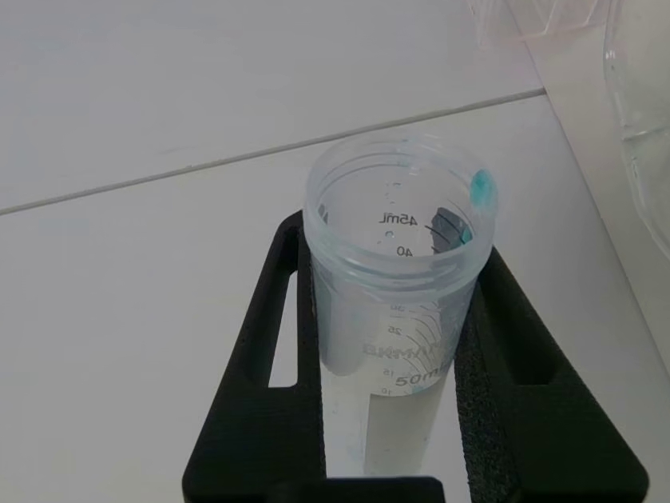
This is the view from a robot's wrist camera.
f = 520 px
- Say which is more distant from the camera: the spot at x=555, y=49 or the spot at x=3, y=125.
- I think the spot at x=3, y=125.
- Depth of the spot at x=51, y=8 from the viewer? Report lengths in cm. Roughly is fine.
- The camera is 52cm from the spot at x=51, y=8.
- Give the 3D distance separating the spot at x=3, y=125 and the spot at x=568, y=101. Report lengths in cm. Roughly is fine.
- Approximately 49cm.
